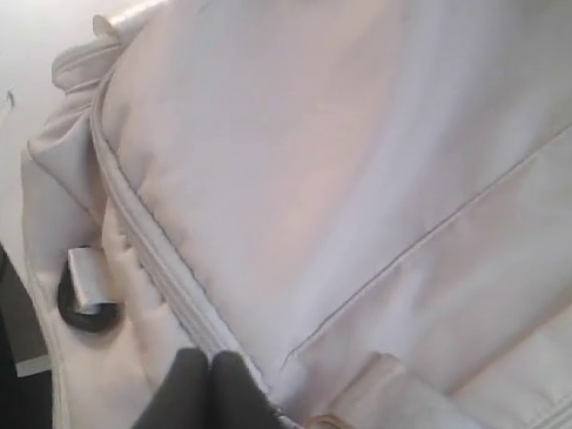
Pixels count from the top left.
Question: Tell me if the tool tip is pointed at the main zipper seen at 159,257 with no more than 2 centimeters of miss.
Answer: no

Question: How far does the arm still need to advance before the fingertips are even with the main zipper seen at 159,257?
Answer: roughly 13.7 centimeters

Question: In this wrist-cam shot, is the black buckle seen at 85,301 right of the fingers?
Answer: no

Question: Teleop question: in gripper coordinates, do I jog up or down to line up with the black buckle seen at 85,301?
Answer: down

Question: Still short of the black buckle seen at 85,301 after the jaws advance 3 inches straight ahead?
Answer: yes

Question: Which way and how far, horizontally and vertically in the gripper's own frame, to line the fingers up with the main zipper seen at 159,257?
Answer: 2.1 centimeters left, 2.6 centimeters down

